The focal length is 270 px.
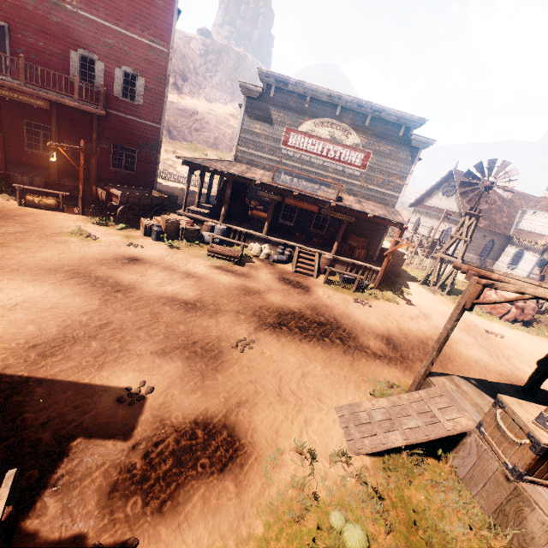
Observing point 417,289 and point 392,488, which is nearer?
point 392,488

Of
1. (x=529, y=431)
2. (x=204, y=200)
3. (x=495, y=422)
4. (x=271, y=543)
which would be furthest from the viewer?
(x=204, y=200)

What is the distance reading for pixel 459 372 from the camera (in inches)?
358

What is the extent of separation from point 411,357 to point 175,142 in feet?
156

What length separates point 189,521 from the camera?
358 centimetres

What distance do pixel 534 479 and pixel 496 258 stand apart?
3557 centimetres

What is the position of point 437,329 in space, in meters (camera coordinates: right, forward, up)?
(7.24, 12.16, -2.45)

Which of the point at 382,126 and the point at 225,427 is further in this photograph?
the point at 382,126

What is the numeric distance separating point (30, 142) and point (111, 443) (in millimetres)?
18231

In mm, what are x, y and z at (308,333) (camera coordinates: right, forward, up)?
(1113, 8797, -1911)

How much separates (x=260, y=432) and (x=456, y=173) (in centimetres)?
3787

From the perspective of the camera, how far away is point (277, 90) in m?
14.5

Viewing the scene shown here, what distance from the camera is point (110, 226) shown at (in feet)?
42.3

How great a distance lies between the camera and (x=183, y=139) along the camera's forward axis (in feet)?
154

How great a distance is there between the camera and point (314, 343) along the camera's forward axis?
8.36 metres

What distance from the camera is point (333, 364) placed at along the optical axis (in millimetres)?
7637

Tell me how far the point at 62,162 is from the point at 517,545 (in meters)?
22.6

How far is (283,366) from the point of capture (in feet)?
22.8

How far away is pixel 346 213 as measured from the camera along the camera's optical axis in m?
14.6

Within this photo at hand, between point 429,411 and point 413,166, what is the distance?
1378cm

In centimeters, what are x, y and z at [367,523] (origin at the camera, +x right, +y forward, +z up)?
(141, 412, -376)

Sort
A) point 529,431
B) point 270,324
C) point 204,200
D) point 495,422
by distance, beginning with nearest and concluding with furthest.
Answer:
point 529,431, point 495,422, point 270,324, point 204,200

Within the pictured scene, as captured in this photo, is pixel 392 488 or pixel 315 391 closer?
pixel 392 488
